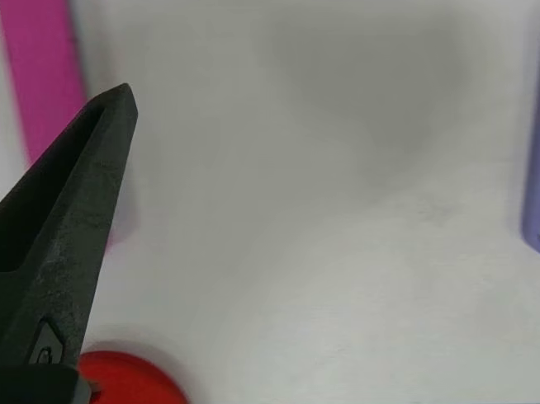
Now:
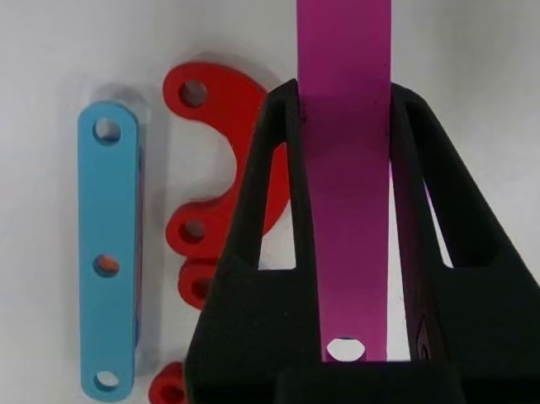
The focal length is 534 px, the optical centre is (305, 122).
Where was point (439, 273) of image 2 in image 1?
on the gripper
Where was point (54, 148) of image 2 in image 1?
out of view
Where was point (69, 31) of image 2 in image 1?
out of view
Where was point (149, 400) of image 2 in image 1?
out of view
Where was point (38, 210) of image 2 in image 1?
out of view
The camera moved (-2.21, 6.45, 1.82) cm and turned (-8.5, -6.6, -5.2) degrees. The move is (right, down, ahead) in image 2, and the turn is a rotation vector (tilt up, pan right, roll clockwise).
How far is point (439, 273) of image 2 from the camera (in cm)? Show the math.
Same point in image 1: it moves with the camera, so can't triangulate
Depth by eye ≈ 7.8 cm
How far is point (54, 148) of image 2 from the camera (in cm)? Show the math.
Same point in image 1: out of view, so can't triangulate
Depth by eye ≈ 19.0 cm
